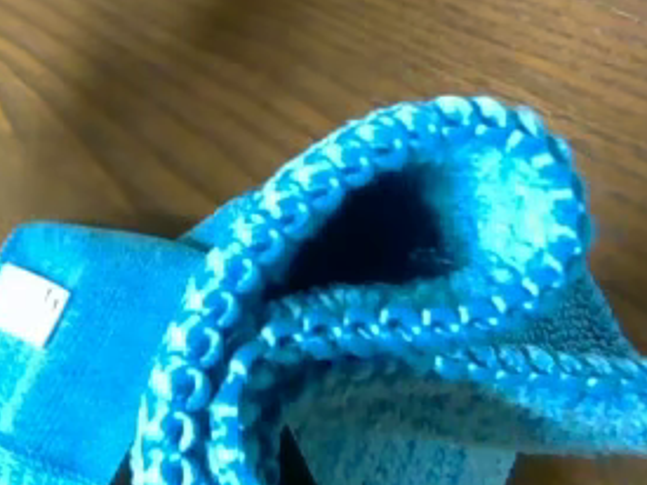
- Using depth, how far is the point at (34, 224) from the point at (422, 187) in metres?
- Estimated: 0.196 metres.
- What is the depth value of the point at (488, 173) in metres?
- The camera is 0.081 metres from the point at (488, 173).
- What distance is the point at (196, 45) from the camera at in metres?
- About 0.294 metres from the camera.
- Which is nearer to the camera, would you say: the point at (610, 64) or the point at (412, 222)?
- The point at (412, 222) is the nearer one.
